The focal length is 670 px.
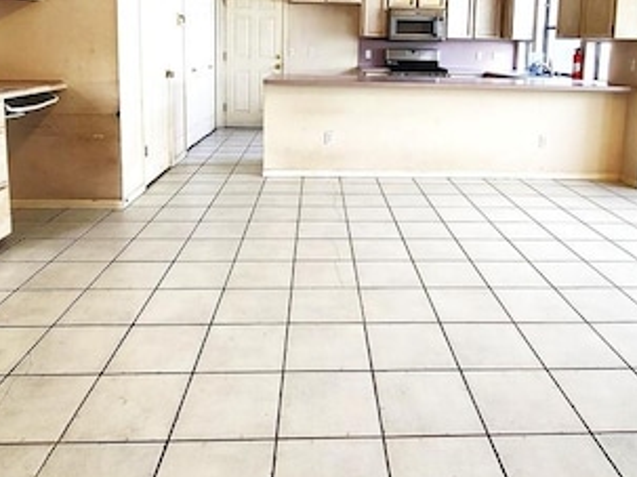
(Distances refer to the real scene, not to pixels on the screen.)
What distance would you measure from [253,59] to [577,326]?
7.00 metres

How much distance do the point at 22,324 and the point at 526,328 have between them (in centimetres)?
215

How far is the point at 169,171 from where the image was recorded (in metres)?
6.29

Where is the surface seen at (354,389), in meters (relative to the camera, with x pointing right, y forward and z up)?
(0.13, 2.40, -0.52)

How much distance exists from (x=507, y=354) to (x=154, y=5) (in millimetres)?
4334

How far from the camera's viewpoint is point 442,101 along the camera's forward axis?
610 cm

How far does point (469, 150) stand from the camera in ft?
20.4

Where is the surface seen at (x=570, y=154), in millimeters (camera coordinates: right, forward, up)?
(2375, 6181, 796)

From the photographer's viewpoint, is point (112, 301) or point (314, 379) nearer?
point (314, 379)

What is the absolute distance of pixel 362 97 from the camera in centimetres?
606

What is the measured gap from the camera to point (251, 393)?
2.37 meters

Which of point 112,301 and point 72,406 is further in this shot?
point 112,301

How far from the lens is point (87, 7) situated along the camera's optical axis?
4622mm

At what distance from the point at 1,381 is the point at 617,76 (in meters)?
5.72

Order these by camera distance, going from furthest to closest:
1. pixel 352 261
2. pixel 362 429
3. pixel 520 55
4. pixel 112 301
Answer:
1. pixel 520 55
2. pixel 352 261
3. pixel 112 301
4. pixel 362 429

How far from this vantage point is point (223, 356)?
2.65 m

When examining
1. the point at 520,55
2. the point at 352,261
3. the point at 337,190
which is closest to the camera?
the point at 352,261

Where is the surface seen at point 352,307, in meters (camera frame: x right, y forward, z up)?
(0.16, 3.12, -0.31)

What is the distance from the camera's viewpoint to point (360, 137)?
6177 millimetres

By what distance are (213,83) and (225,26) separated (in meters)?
0.79

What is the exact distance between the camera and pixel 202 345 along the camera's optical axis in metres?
2.74

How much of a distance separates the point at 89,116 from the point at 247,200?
1.30 meters

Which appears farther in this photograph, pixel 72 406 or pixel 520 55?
pixel 520 55
